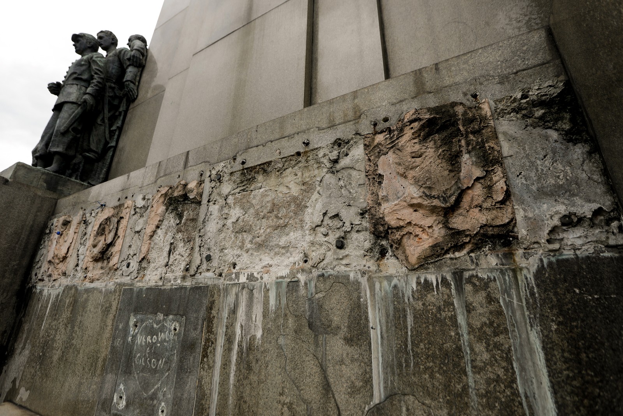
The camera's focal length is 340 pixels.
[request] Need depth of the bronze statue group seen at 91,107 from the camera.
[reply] 168.2 inches.
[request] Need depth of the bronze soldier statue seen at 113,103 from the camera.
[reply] 184.2 inches.
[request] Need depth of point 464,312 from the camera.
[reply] 52.7 inches.
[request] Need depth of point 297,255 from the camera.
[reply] 70.3 inches.
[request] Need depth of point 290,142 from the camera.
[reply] 81.1 inches.
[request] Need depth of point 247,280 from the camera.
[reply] 73.8 inches.
